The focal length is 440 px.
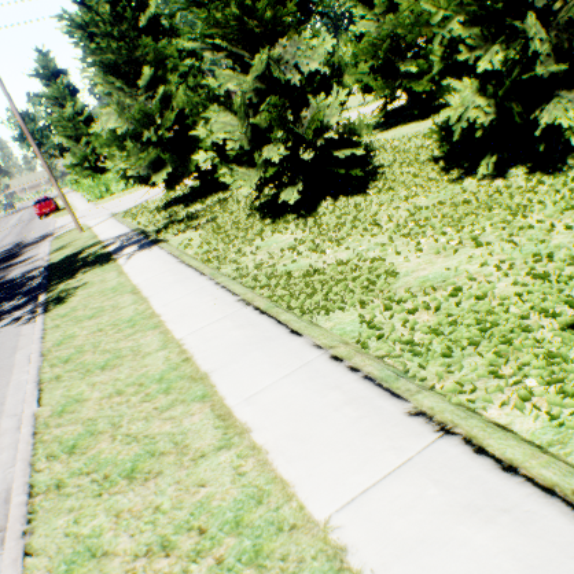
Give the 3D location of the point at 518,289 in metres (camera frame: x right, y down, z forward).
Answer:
(2.59, 0.04, 4.78)

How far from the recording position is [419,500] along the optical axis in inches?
105

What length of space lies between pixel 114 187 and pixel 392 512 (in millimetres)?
41832

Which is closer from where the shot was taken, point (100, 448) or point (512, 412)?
point (512, 412)

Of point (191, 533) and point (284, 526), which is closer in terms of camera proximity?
point (284, 526)

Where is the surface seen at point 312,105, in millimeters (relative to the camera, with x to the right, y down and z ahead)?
(567, -3796, 9602)

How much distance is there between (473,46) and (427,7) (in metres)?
1.04

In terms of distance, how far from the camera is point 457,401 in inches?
136

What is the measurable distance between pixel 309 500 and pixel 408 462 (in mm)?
745

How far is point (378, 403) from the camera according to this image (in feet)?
12.0

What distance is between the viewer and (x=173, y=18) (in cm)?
4053

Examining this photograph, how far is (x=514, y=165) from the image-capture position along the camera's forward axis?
9.29m

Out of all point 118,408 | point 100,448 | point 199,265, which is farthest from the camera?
point 199,265

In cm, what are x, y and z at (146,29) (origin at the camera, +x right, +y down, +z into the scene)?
(-507, -929, 1709)

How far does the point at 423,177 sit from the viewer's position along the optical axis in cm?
1052

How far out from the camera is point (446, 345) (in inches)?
163

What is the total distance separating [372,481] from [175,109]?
56.6 feet

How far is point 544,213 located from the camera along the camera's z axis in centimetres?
635

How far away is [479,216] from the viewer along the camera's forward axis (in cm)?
721

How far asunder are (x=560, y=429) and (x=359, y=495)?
1.50 meters

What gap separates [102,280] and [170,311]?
444 centimetres

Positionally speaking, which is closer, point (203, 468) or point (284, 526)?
point (284, 526)

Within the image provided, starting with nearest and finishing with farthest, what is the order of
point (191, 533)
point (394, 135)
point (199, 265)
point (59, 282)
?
point (191, 533) → point (199, 265) → point (59, 282) → point (394, 135)
